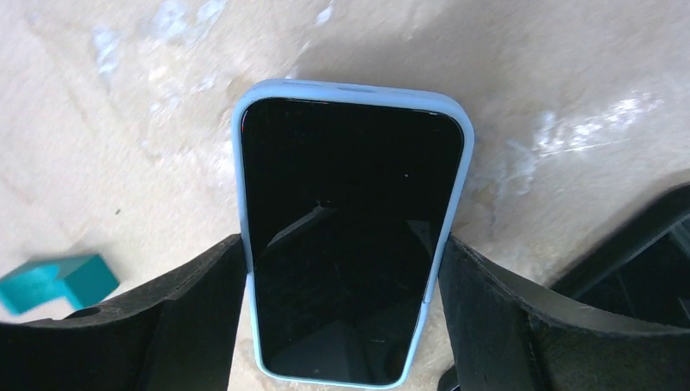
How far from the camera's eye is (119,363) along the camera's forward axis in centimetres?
6.2

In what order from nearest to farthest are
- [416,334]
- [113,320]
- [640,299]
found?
[113,320], [640,299], [416,334]

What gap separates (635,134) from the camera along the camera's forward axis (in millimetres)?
113

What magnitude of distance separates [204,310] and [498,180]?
104 millimetres

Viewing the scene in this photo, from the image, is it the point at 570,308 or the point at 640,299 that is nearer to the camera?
the point at 570,308

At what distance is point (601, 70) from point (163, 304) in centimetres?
13.2

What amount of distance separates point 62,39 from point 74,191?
8.1cm

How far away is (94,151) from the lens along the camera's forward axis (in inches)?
7.08

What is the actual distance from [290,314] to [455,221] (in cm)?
7.7

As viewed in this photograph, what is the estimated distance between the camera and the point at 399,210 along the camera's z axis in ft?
0.406

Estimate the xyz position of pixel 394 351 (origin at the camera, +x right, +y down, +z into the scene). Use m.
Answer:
(0.022, 0.068, 0.162)

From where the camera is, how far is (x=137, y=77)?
15.3cm

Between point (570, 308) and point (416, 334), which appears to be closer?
point (570, 308)

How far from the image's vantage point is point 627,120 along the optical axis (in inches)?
4.41

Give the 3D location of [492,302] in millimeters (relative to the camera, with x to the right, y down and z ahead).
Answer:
(36, 26, 91)

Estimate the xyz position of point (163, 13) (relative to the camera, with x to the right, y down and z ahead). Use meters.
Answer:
(-0.067, -0.067, 0.136)

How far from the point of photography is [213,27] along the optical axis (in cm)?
13.3

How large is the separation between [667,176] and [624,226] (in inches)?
0.81

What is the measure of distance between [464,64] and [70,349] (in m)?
0.118

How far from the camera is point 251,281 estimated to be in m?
0.145

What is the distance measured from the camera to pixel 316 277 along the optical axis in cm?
14.2

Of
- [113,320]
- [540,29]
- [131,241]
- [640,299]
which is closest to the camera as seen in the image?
[113,320]

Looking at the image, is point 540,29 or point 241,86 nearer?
point 540,29
